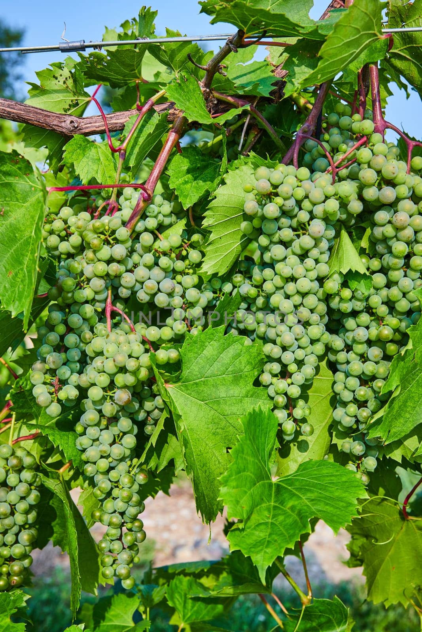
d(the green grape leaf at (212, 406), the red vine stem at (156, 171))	6.9 inches
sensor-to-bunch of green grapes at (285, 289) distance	20.7 inches
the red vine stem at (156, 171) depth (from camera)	22.3 inches
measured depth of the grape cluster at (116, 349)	20.5 inches
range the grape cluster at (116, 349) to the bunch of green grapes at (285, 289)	4.8 inches
